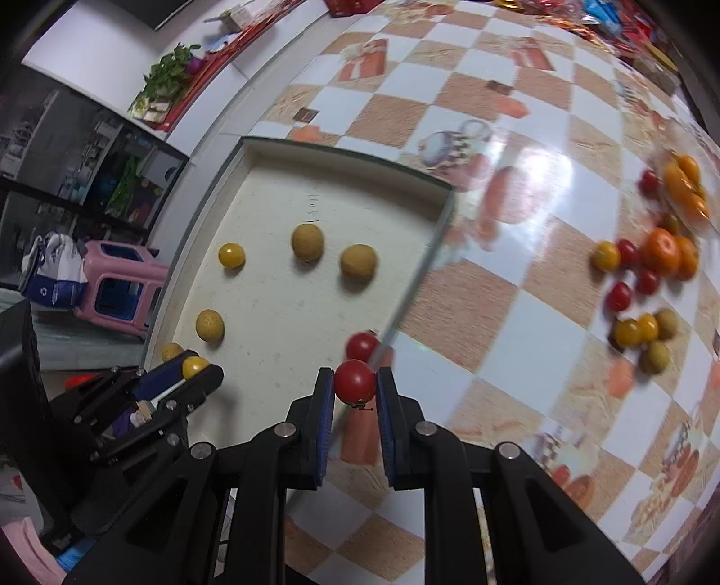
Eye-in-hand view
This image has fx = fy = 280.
[request] So how far away from us is pixel (x=115, y=322) in this picture? [inches]
[reply] Roughly 34.2 inches.
[request] In three-dimensional space, how far apart are pixel (x=425, y=141) and pixel (x=530, y=279)? [inches]
[reply] Roughly 5.5 inches.
[request] What is the depth value of pixel (x=530, y=279)? [inches]
[reply] Roughly 6.3 inches.
[request] Is pixel (x=386, y=337) at a shallower depth than pixel (x=425, y=141)? Reply YES or NO.
[reply] YES.
[request] How far apart are pixel (x=501, y=91) and pixel (x=386, y=337) in real space, point to point? [inches]
[reply] Roughly 10.2 inches.
[request] Determine whether pixel (x=362, y=226) is positioned at a distance of less than 10 inches from the camera. Reply YES or NO.
[reply] YES.
